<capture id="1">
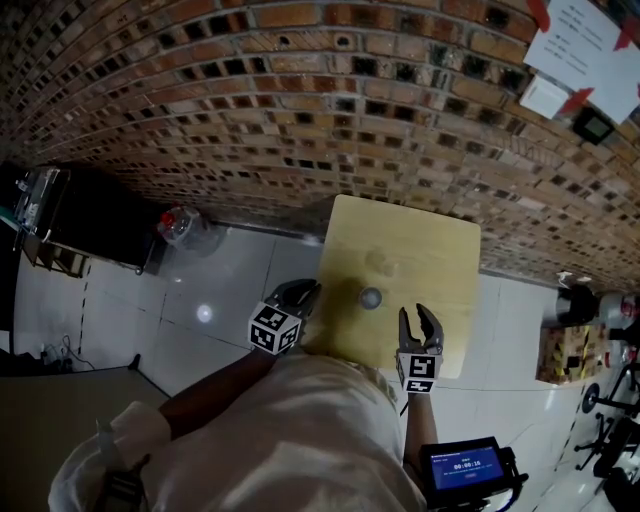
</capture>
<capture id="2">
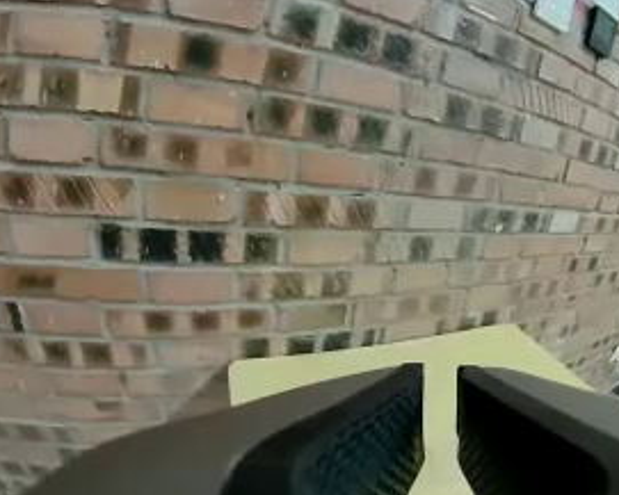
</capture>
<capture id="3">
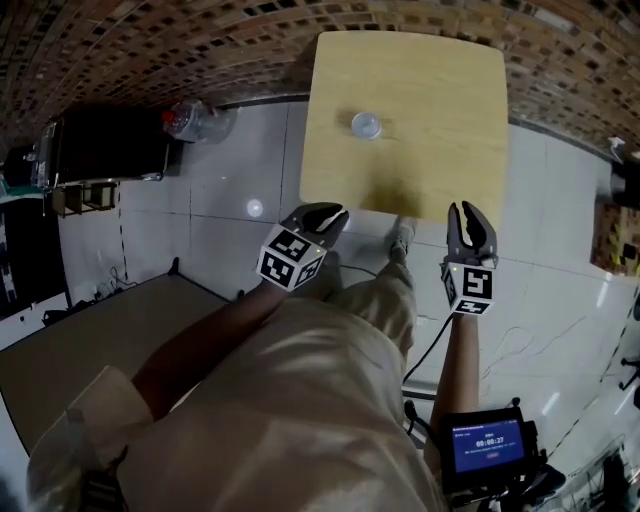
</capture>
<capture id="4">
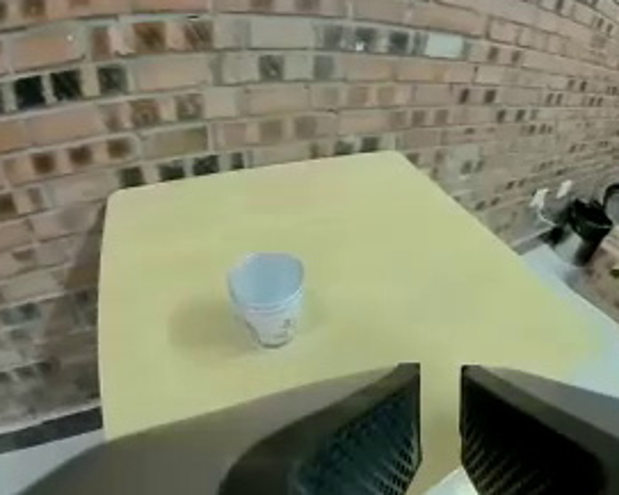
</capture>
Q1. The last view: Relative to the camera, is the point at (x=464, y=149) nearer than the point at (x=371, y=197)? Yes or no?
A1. No

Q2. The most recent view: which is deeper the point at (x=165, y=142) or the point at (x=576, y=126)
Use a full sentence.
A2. Ranking the point at (x=165, y=142) and the point at (x=576, y=126) by depth, the farther comes out as the point at (x=576, y=126).

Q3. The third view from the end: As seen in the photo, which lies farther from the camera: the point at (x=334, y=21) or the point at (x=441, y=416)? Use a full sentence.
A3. Between the point at (x=441, y=416) and the point at (x=334, y=21), the one that lies farther from the camera is the point at (x=441, y=416).

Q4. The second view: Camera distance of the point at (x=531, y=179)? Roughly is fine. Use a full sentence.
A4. From where the picture was taken, the point at (x=531, y=179) is about 56cm away.

